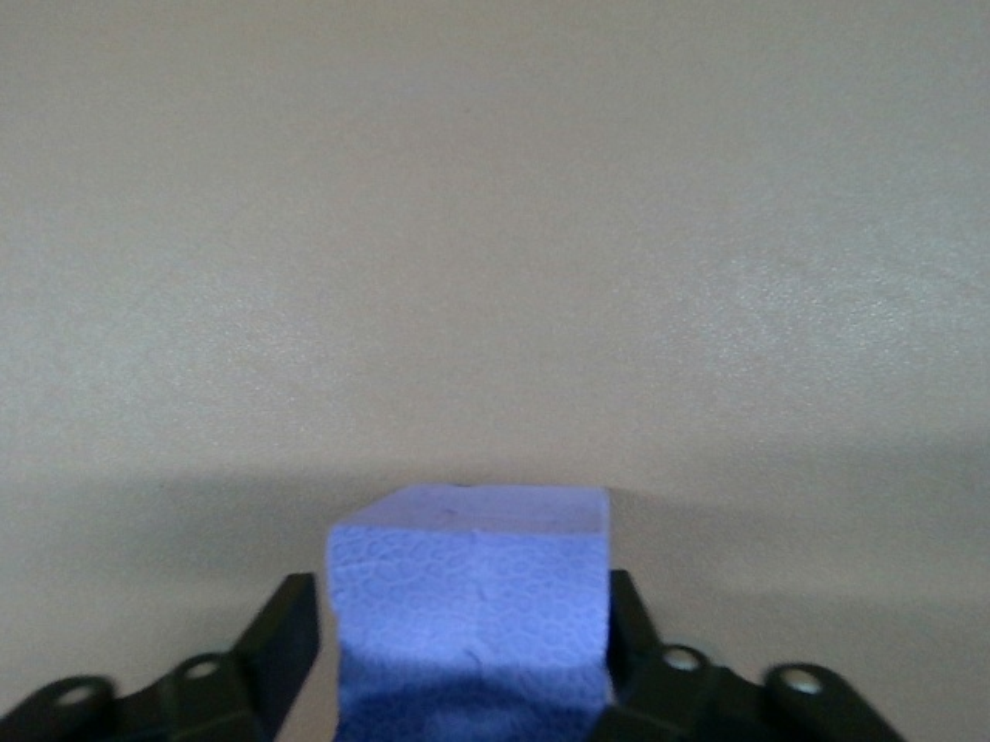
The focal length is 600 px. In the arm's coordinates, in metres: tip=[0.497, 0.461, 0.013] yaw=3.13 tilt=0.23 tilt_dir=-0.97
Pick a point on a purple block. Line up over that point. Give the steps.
Purple block: pixel (469, 591)
Spot straight below the gripper: (459, 591)
Gap right in the picture ~ 0.010 m
Gap up in the picture ~ 0.011 m
Picture right, in the arm's axes = (cos(yaw), sin(yaw)) = (cos(3.13), sin(3.13)) = (-1.000, 0.012)
Picture up, in the arm's axes = (-sin(yaw), cos(yaw)) = (-0.012, -1.000)
Move = gap right * picture right + gap up * picture up = 0.010 * (-1.000, 0.012) + 0.011 * (-0.012, -1.000) = (-0.010, -0.011) m
New position = tip + move = (0.497, 0.461) + (-0.010, -0.011) = (0.487, 0.450) m
Distance to move = sqrt((-0.010)**2 + (-0.011)**2) = 0.015 m
Lined up to begin with (within 0.02 m)? 0.015 < 0.02, so yes
